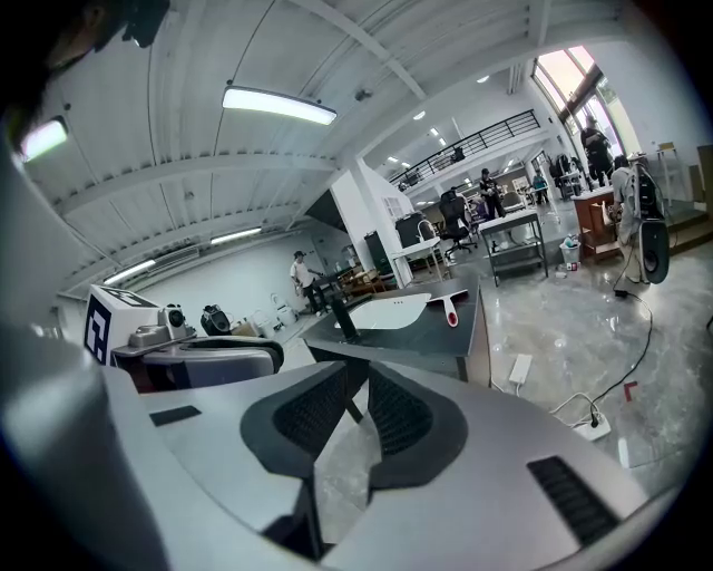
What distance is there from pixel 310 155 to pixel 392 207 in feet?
8.060

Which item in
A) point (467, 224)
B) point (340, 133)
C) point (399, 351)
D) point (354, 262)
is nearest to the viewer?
point (399, 351)

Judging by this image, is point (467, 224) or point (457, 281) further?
point (467, 224)

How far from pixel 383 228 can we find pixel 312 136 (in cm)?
177.5

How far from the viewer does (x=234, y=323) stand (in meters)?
3.833

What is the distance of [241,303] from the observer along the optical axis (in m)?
4.111

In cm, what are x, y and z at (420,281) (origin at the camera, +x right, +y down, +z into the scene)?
(97.7, 0.8, 255.8)

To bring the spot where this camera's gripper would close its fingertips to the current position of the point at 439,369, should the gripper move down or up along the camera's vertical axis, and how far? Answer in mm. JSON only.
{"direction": "down", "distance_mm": 164}

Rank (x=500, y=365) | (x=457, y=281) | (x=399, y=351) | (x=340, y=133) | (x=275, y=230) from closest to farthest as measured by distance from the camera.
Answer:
1. (x=399, y=351)
2. (x=457, y=281)
3. (x=500, y=365)
4. (x=340, y=133)
5. (x=275, y=230)

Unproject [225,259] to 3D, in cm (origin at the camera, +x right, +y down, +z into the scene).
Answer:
(-371.2, -61.0, 401.1)

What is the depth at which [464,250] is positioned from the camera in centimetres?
290.0

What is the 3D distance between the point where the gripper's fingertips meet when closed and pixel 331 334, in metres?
0.649

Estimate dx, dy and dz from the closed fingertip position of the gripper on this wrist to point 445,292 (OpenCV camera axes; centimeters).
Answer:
(34.6, -0.7, 51.1)

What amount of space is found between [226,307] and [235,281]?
74.7 cm

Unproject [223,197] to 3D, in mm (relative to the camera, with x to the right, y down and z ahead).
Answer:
(-2302, -1420, 2265)

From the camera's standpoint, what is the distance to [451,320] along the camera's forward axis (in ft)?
1.366

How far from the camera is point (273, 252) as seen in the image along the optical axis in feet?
16.088

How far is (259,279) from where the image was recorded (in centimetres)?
453.0

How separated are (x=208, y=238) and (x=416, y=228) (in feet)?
14.954

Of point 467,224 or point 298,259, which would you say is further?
point 298,259

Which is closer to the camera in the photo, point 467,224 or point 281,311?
point 467,224

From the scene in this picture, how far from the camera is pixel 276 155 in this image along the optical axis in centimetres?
199.2

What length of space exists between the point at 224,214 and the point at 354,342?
381.4cm

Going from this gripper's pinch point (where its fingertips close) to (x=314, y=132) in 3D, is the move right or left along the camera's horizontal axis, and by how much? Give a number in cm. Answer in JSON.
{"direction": "left", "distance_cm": 59.8}

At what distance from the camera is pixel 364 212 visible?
3696 millimetres

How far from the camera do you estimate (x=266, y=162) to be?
6.211 ft

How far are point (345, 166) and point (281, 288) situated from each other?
3.823m
